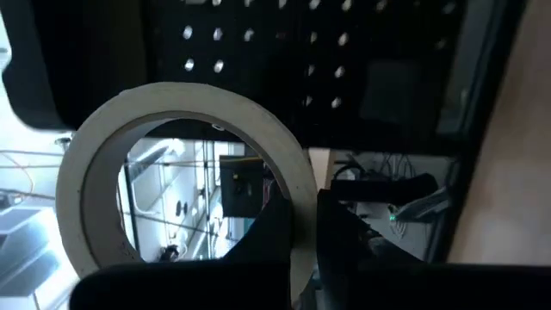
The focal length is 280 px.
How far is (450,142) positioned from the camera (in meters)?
0.31

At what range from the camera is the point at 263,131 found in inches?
3.94

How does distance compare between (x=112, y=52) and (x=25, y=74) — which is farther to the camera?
(x=112, y=52)

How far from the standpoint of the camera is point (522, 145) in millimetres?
245

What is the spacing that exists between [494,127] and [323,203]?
27.7 cm

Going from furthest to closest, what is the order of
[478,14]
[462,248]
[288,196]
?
[462,248]
[478,14]
[288,196]

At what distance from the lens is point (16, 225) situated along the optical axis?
2.04m

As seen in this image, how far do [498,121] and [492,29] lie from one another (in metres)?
0.09

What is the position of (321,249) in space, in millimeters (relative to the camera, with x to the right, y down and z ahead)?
(13, 28, 84)

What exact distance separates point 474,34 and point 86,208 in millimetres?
346

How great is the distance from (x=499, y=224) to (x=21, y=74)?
0.43m

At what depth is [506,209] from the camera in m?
0.26

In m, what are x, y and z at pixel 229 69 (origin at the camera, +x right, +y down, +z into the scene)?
(-0.051, -0.093, 0.294)

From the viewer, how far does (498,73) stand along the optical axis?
0.881ft

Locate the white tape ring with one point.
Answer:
(180,186)

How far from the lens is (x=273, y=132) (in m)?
0.10

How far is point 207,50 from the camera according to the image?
290 millimetres

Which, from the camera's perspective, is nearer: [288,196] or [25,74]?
[288,196]
